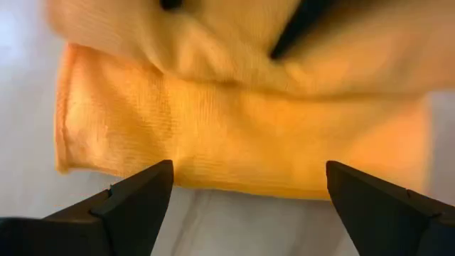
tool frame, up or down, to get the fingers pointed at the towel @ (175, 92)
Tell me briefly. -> Go up.
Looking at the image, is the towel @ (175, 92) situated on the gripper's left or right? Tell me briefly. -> The towel lies to the gripper's left.
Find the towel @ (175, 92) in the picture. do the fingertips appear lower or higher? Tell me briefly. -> The fingertips are lower in the picture.
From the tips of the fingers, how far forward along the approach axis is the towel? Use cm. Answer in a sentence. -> Along the gripper's pointing direction, the towel lies ahead of the fingertips by 1.2 cm.
